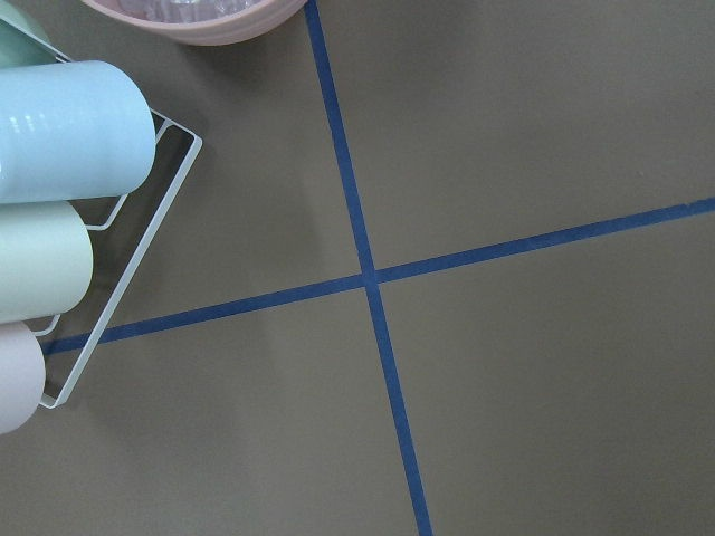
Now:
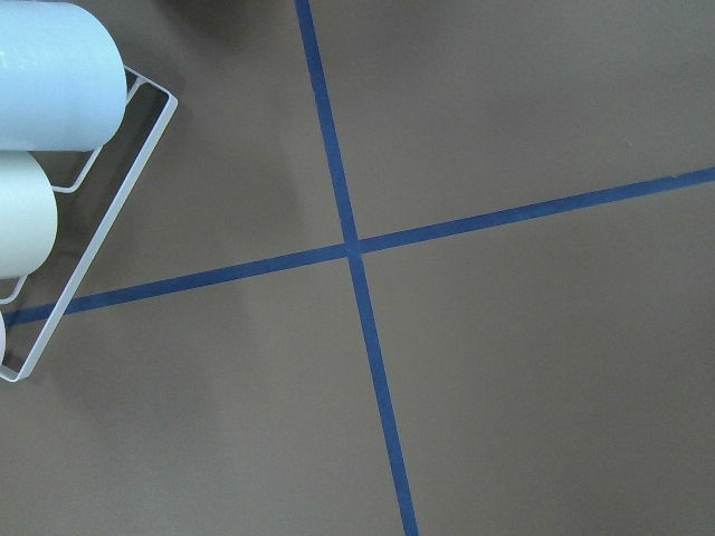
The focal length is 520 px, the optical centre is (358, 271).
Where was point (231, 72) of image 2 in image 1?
[253, 112]
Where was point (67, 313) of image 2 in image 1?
[101, 342]
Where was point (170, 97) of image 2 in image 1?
[195, 138]
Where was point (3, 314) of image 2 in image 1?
[41, 344]
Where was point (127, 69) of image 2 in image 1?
[155, 113]
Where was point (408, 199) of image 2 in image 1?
[423, 230]
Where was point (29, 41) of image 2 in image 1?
[66, 102]
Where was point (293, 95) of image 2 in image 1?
[311, 133]
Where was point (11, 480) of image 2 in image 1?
[49, 501]
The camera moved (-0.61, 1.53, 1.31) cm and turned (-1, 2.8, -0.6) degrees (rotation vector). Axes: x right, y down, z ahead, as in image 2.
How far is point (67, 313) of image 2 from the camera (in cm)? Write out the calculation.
Match in image 1: (101, 342)
Lens distortion: small
With the camera's turn undone = (101, 342) rotated by (1, -2.8, 0.6) degrees = (68, 332)
Parallax in y = 332 - 313 = 19 px
Pixels from centre = 332 - 271 = 61 px
Depth = (focal length * move down - pixels from centre * move ahead) / parallax = (520 * 1.53 - 61 * 1.31) / 19 = (795.6 - 79.91) / 19 = 715.69 / 19 = 37.7 cm
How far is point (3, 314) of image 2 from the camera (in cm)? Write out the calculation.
Match in image 1: (41, 344)
Lens distortion: small
With the camera's turn undone = (41, 344) rotated by (1, -2.8, 0.6) degrees = (5, 333)
Parallax in y = 333 - 314 = 19 px
Pixels from centre = 333 - 271 = 62 px
Depth = (focal length * move down - pixels from centre * move ahead) / parallax = (520 * 1.53 - 62 * 1.31) / 19 = (795.6 - 81.22) / 19 = 714.38 / 19 = 37.6 cm
